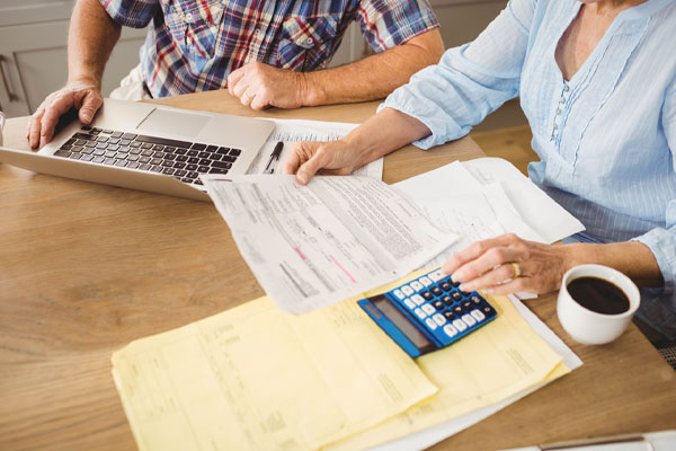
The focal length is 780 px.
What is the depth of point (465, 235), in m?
1.015
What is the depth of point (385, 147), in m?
1.188
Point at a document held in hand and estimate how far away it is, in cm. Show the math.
Location: (325, 236)
Edges: (223, 218), (446, 247)
Apparent size = √((446 - 223)² + (247 - 218)²) = 225 px
True size ≈ 28.2 cm
Distance = focal length × true size / apparent size = 780 × 28.2 / 225 = 97.8 cm
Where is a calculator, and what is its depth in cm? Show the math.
Location: (428, 312)
Edges: (368, 315), (496, 311)
Apparent size = √((496 - 368)² + (315 - 311)²) = 128 px
True size ≈ 14.5 cm
Distance = focal length × true size / apparent size = 780 × 14.5 / 128 = 88.4 cm
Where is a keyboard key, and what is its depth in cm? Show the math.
Location: (161, 141)
Edges: (135, 139), (189, 144)
Apparent size = √((189 - 135)² + (144 - 139)²) = 54 px
True size ≈ 8.0 cm
Distance = focal length × true size / apparent size = 780 × 8.0 / 54 = 115.6 cm
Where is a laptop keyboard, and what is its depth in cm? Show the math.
Location: (149, 155)
Edges: (61, 146), (232, 164)
Apparent size = √((232 - 61)² + (164 - 146)²) = 172 px
True size ≈ 24.8 cm
Distance = focal length × true size / apparent size = 780 × 24.8 / 172 = 112.5 cm
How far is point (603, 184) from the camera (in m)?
1.131
